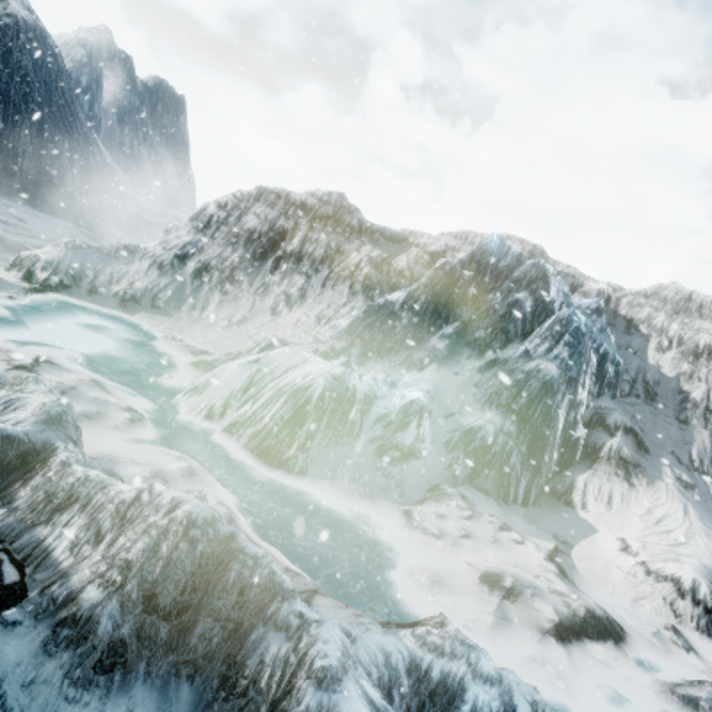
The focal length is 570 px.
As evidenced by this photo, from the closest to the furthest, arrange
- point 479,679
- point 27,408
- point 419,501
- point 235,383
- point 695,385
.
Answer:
point 479,679
point 27,408
point 419,501
point 235,383
point 695,385

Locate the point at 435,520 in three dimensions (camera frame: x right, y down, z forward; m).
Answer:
(1.07, 2.15, 7.83)

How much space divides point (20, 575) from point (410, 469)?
6.45 meters

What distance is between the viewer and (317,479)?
799 cm

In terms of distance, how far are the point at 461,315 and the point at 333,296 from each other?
4.15 meters

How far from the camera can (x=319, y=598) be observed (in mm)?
4906

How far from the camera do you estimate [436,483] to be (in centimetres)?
914

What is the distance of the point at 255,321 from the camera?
50.6 ft

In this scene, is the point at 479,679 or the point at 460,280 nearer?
the point at 479,679

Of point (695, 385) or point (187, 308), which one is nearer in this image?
point (695, 385)

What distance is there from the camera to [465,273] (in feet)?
47.1

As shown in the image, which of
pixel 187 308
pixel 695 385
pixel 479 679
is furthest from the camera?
pixel 187 308

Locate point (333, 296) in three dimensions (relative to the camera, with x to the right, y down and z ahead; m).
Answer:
(-0.61, -1.76, 16.14)

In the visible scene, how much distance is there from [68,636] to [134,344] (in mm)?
9975

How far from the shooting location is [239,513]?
21.5ft

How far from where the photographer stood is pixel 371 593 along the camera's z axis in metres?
6.29

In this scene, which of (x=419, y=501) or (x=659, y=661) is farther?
(x=419, y=501)

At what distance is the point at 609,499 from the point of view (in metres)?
10.3

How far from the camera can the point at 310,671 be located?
3.21 meters

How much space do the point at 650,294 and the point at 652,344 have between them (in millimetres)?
2084

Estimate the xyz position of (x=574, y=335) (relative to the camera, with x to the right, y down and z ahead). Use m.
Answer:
(4.89, -0.50, 12.60)

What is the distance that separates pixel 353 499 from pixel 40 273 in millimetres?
10345

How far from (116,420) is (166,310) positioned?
7.95 m
